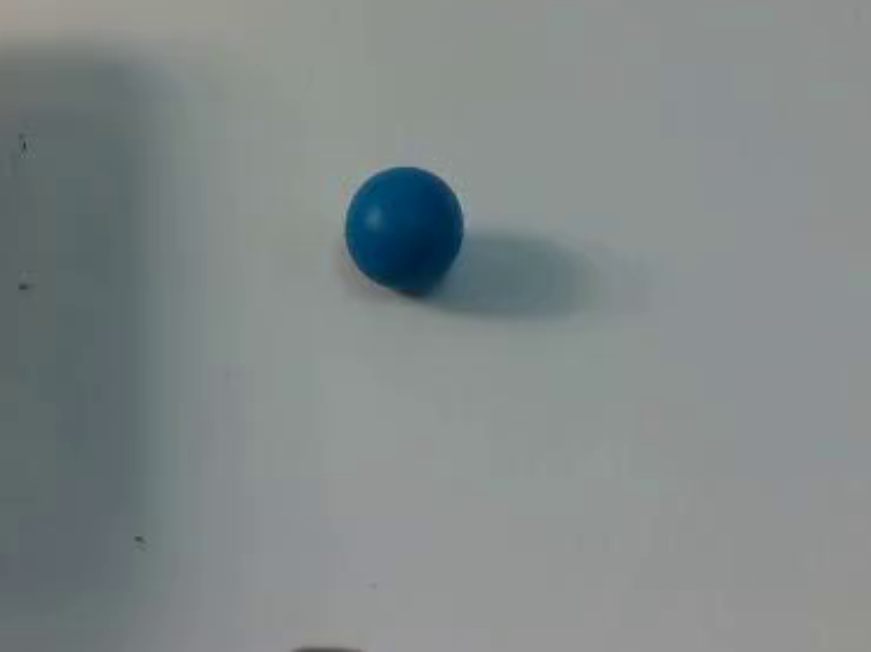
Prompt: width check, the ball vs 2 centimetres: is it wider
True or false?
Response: True

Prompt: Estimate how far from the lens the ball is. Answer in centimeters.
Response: 47.5 centimetres.

